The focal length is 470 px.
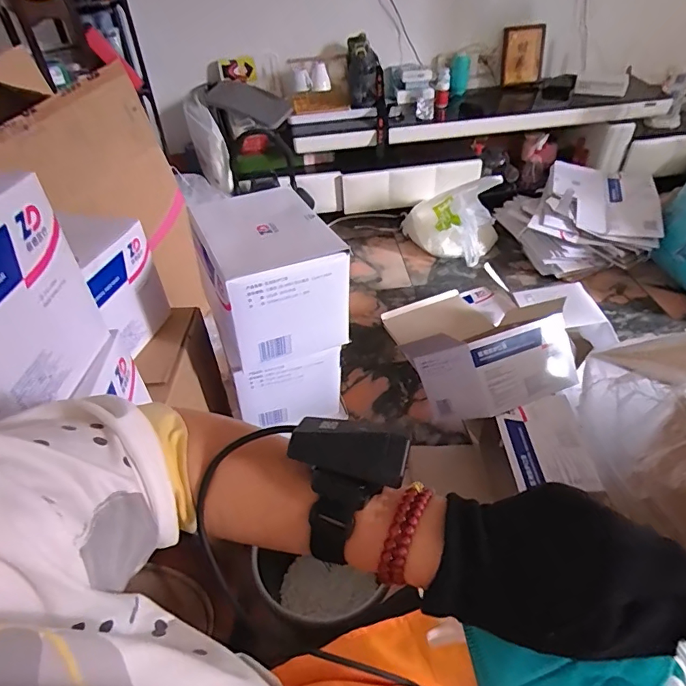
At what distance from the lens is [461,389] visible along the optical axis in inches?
44.14

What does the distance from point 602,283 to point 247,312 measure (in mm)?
1478

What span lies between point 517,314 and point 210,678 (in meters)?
1.223

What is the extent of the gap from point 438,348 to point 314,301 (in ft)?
1.667

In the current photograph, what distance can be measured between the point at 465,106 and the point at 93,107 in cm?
142.4

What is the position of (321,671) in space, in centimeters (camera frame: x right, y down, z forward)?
(-1.9, 27.8, 38.5)

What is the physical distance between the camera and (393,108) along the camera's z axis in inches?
76.22

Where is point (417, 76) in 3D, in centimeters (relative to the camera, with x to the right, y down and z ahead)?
(29.5, -106.2, 195.7)

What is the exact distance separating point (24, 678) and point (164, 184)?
1.255 m

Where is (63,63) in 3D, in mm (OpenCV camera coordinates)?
(-863, -860, 1492)

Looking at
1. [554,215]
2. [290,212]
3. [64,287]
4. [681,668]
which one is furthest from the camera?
[554,215]

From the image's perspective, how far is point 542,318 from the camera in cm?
113.6

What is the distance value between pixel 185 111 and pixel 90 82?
77.0cm

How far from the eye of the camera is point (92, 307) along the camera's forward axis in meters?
0.486

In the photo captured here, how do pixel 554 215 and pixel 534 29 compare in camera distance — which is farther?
pixel 534 29

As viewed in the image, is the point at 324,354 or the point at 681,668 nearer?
the point at 681,668

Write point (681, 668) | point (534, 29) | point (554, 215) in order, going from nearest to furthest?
1. point (681, 668)
2. point (554, 215)
3. point (534, 29)

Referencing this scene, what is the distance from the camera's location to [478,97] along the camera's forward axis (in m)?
2.080

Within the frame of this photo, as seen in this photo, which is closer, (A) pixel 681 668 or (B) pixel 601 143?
(A) pixel 681 668

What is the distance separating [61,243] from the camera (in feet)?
1.448

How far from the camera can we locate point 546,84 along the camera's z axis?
78.23 inches

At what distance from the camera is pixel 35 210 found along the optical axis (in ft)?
1.318

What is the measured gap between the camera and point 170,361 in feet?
2.471
